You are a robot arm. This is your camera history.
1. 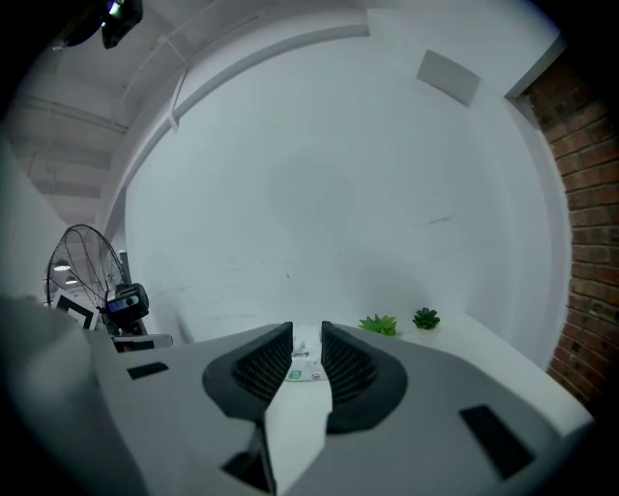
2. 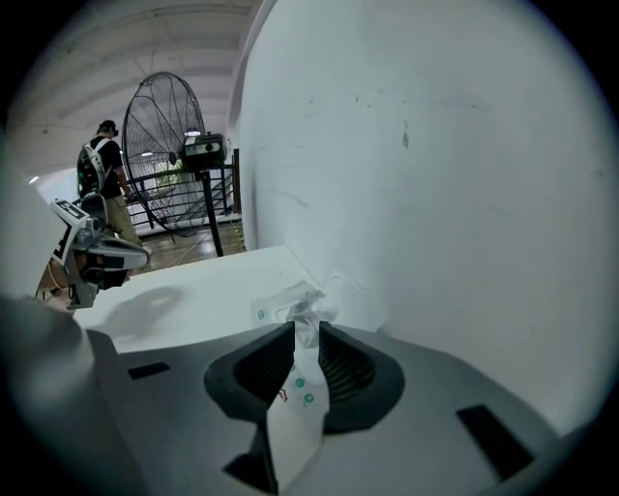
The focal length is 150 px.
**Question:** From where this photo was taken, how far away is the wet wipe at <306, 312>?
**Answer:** 17.2 cm

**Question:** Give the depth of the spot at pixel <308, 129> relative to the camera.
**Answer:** 22.7 cm

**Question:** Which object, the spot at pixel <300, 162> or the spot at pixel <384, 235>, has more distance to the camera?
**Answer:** the spot at pixel <300, 162>

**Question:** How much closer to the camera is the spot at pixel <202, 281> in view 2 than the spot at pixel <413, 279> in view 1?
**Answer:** 8.9 cm

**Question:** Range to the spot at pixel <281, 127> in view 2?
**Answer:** 32.1 cm

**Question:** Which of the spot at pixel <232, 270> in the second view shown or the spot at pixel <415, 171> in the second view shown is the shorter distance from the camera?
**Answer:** the spot at pixel <415, 171> in the second view shown

